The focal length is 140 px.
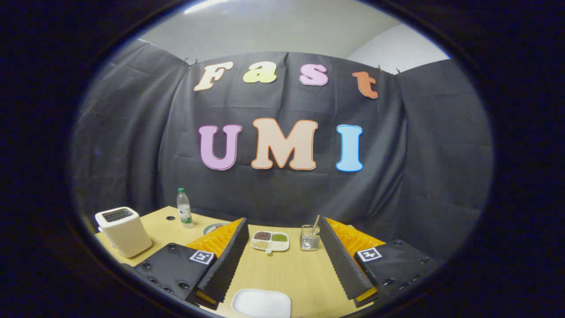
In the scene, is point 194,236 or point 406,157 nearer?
point 194,236

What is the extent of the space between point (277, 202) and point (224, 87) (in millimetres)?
845

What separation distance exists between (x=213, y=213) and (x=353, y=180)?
0.86 metres

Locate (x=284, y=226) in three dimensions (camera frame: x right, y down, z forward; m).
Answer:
(-0.015, 0.403, 0.757)

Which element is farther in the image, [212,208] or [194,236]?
[212,208]

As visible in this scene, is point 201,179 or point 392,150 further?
point 201,179

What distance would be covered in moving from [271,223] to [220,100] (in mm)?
877

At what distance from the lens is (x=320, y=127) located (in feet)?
2.32

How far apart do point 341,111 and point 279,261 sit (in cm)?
85.2

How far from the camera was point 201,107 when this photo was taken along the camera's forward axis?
0.73 m

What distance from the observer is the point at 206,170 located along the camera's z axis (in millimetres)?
753

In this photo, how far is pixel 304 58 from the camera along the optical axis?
678mm

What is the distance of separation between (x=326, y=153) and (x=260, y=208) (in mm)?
490

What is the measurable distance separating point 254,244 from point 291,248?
0.16 m

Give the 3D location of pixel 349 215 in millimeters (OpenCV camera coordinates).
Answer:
(356, 327, 716)

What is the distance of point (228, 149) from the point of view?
2.410ft

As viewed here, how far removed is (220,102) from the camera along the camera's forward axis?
0.72 meters

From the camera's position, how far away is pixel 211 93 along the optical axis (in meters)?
0.72

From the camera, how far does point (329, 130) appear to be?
0.71m

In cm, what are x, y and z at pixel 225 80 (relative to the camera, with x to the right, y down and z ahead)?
(-38.6, -61.5, 70.6)

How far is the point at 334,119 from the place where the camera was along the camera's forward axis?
70.1 centimetres
